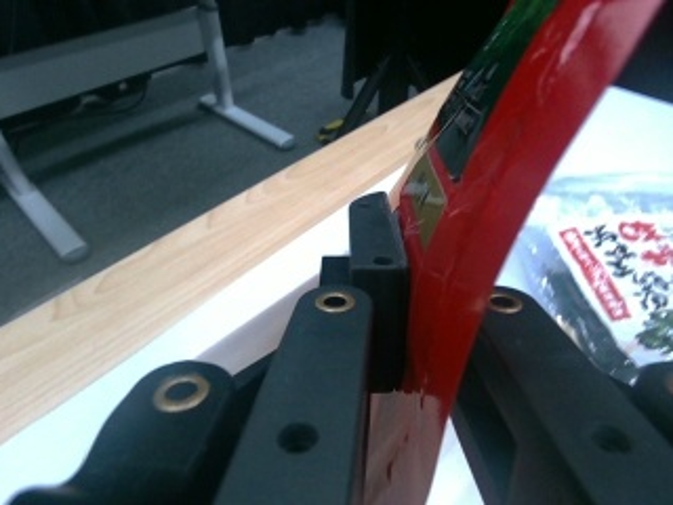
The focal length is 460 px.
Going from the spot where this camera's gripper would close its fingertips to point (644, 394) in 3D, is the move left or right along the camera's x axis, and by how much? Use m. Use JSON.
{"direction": "right", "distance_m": 0.030}

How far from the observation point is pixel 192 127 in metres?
1.77

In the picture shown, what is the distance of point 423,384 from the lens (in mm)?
75

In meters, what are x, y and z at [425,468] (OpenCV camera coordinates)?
(0.015, 0.036, 0.074)

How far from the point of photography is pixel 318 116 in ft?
6.08

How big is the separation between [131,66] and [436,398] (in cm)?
172.9

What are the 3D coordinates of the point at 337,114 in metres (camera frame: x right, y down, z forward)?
(0.007, -0.561, 1.863)

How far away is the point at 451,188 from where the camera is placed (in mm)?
75

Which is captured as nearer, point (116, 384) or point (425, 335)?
point (425, 335)

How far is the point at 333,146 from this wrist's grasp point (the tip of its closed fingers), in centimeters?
37.7

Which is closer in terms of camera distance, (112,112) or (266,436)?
(266,436)

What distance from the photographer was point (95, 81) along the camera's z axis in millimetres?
1459

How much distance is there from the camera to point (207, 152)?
5.358 ft

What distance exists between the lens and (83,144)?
1.67 metres

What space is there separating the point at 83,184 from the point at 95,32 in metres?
0.47

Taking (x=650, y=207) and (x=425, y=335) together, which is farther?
(x=650, y=207)

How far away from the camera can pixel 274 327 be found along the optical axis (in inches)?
11.41

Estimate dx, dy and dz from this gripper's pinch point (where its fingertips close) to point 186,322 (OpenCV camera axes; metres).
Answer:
(-0.103, 0.048, 0.178)

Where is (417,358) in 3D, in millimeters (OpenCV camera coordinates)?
(14, 19, 79)

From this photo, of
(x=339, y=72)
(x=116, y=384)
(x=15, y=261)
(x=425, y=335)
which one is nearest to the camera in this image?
(x=425, y=335)

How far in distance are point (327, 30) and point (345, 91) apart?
1.34 m

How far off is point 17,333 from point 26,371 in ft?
0.11

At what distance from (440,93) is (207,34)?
1.40m

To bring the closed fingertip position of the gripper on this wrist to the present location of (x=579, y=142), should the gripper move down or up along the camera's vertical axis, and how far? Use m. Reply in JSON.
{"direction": "up", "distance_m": 0.106}

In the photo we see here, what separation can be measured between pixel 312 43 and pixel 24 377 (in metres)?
2.55

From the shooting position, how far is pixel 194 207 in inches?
55.10

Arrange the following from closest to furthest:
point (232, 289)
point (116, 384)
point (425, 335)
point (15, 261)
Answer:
point (425, 335)
point (116, 384)
point (232, 289)
point (15, 261)
